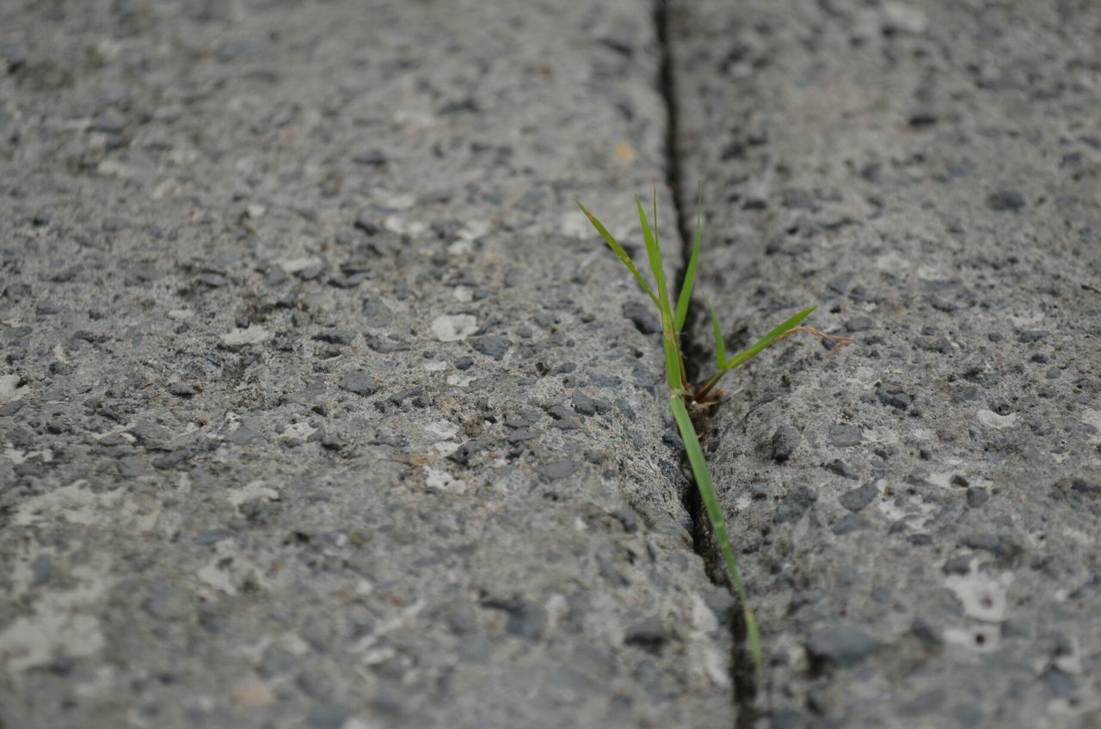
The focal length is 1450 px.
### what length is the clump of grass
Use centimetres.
9.1

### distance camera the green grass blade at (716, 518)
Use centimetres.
24.0

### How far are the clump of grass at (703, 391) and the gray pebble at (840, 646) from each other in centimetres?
6.7

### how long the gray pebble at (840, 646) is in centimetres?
1.1

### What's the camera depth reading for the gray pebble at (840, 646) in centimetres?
22.6

